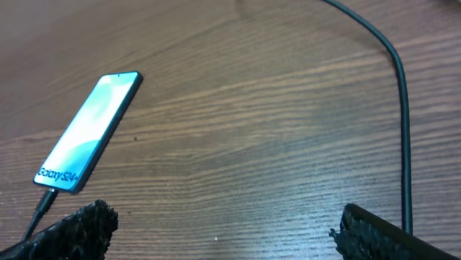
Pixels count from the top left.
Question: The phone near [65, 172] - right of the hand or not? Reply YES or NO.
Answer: NO

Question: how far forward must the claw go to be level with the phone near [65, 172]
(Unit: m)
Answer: 0.127 m

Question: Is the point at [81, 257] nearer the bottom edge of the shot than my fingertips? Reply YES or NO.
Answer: YES

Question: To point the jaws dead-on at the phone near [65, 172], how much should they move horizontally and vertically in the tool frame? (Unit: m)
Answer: 0.170 m to the left and 0.070 m down

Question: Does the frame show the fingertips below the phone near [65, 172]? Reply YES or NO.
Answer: YES

